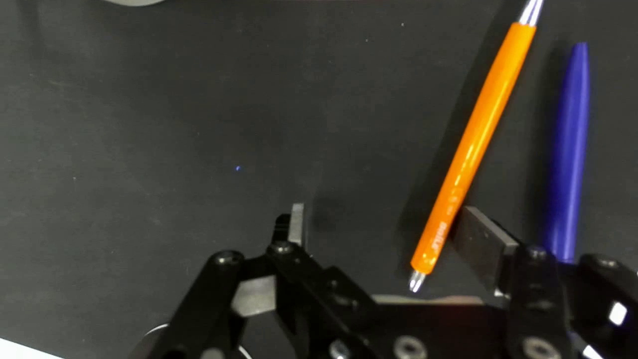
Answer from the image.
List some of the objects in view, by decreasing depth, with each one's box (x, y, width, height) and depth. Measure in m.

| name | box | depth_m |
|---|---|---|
| blue pen | [544, 43, 46, 220] | 0.141 |
| orange pen | [409, 0, 134, 292] | 0.134 |

